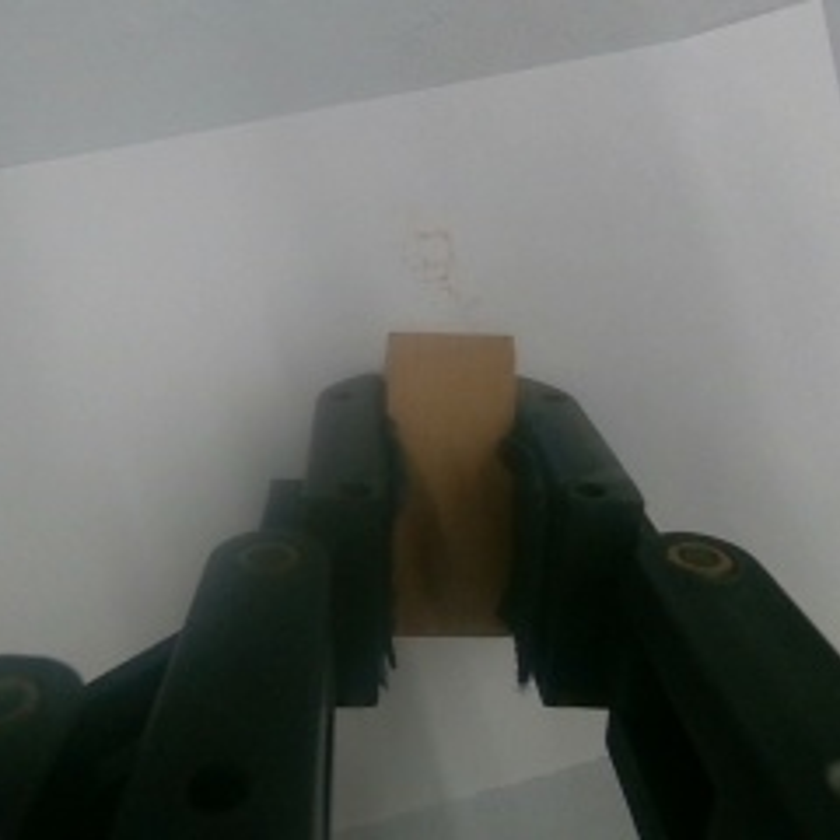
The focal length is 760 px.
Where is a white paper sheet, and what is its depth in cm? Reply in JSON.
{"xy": [124, 299], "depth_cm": 10.8}
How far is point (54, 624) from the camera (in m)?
0.10
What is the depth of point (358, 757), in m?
0.11
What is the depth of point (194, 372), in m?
0.11
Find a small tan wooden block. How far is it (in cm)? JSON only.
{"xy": [453, 372], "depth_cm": 9.1}
